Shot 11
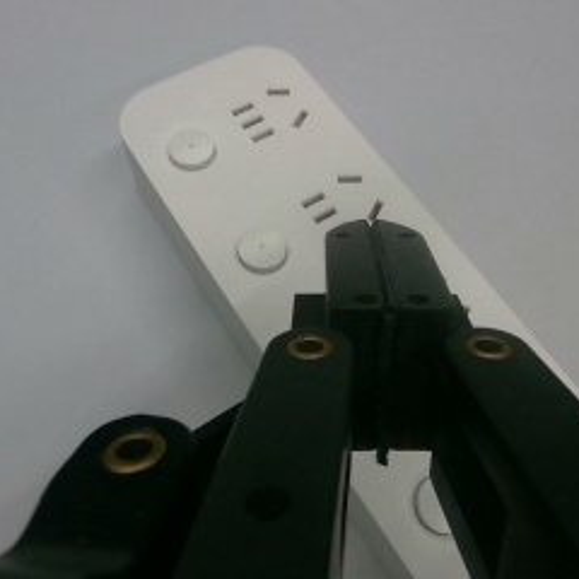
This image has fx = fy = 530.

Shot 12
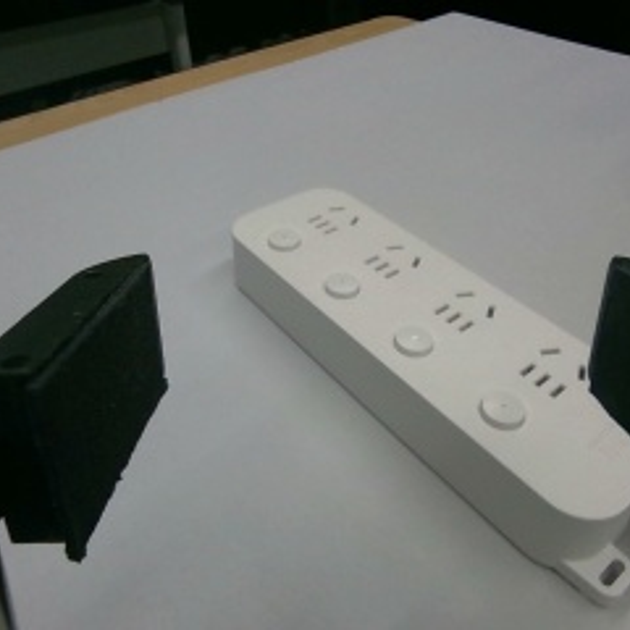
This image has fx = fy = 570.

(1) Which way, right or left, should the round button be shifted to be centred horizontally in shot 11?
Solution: right
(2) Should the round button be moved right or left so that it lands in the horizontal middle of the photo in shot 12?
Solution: left
